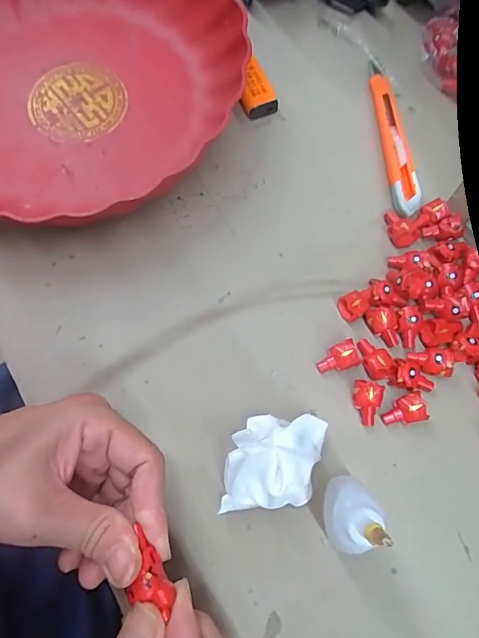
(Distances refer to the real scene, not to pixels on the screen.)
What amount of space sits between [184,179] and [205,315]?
9.9 cm

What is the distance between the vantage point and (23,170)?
1.084 ft

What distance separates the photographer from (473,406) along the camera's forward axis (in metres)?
0.280

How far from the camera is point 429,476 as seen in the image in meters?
0.268

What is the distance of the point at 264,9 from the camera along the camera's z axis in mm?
390

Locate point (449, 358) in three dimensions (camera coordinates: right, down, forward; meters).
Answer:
(0.124, 0.023, 0.279)

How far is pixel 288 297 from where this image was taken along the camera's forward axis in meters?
0.304

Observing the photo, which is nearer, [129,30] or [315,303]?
[315,303]

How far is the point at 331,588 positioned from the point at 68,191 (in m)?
0.296

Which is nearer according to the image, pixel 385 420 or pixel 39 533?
pixel 39 533

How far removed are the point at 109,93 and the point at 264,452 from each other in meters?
0.281

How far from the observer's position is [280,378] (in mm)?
286

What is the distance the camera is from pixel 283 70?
36.9 centimetres

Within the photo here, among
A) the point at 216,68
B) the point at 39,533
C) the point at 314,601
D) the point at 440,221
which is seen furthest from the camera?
the point at 216,68

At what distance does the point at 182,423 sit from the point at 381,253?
6.64 inches

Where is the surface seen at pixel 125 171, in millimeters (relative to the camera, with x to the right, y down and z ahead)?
(-81, -104, 333)

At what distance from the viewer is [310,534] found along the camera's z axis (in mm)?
258

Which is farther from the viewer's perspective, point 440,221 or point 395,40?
point 395,40

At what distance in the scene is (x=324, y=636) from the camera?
0.241 m

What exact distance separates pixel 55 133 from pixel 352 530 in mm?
320

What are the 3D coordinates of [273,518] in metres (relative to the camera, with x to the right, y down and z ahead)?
(0.019, 0.111, 0.261)

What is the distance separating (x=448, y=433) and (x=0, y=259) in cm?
30.0

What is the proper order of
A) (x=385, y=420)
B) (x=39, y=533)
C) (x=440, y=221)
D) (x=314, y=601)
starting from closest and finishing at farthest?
1. (x=39, y=533)
2. (x=314, y=601)
3. (x=385, y=420)
4. (x=440, y=221)
